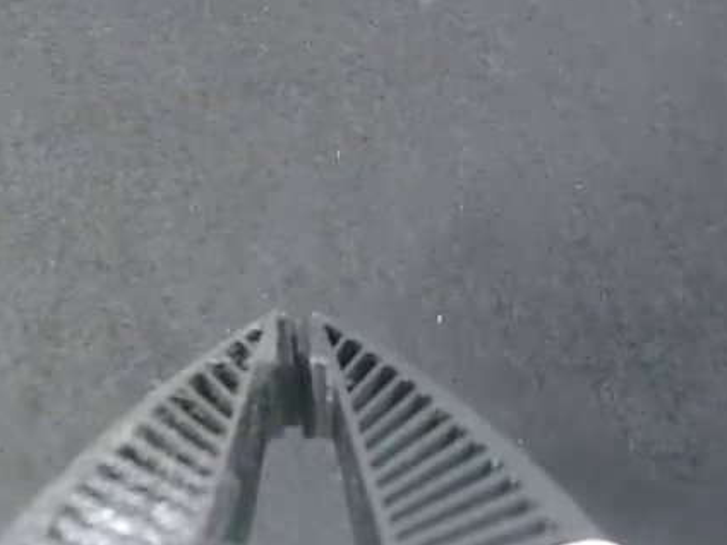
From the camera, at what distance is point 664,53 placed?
7.29 inches

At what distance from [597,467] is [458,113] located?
0.283 feet

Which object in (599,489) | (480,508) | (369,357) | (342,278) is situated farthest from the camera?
(342,278)

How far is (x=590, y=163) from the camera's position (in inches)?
7.10

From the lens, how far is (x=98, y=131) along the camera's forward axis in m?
0.20

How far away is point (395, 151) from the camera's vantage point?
0.19 metres

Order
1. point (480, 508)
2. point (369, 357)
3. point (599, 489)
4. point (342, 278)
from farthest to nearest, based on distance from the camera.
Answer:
1. point (342, 278)
2. point (599, 489)
3. point (369, 357)
4. point (480, 508)

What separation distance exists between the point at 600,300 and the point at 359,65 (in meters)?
0.08

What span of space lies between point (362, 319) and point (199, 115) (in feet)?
0.23

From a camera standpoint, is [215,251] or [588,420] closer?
[588,420]

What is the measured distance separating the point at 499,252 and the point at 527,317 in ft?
0.05

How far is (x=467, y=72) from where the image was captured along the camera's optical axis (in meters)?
0.19

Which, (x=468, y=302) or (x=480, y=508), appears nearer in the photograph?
(x=480, y=508)

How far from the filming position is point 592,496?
161mm

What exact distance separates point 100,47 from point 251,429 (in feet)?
0.46

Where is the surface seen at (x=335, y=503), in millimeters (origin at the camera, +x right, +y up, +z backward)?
(-6, -49, -167)

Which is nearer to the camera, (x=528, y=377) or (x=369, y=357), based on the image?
(x=369, y=357)

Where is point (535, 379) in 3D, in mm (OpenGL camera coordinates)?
(37, -23, -169)

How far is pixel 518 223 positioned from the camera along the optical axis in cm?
17.9

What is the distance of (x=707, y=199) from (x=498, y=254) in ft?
0.16

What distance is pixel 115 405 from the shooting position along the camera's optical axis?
0.18 meters

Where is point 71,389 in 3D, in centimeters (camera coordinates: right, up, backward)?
(-6.8, -2.7, -18.3)

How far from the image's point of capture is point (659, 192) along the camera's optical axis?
0.578 ft
